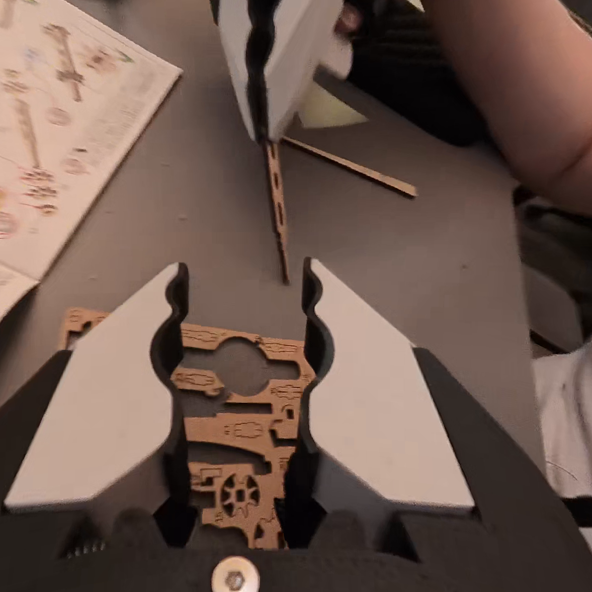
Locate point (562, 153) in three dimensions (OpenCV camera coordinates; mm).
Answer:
(220, -121, 378)

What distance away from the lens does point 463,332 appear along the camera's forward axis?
0.865 ft

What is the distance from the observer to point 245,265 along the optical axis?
0.661ft

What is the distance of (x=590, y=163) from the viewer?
0.380 metres

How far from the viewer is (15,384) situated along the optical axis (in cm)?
13.2

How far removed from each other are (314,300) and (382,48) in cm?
27.9

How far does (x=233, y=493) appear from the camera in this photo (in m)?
0.152

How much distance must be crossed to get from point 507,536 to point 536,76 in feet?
1.205

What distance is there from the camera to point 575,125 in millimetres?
362

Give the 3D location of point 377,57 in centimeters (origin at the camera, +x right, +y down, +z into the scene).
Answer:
(5.5, -17.5, 30.8)

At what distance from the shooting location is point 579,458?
0.313 metres

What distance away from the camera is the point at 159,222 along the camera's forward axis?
186mm

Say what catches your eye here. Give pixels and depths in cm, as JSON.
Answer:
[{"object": "laser-cut wooden sheet", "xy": [235, 398], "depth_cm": 16.9}, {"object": "thin wooden stick", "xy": [350, 165], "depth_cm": 26.8}]
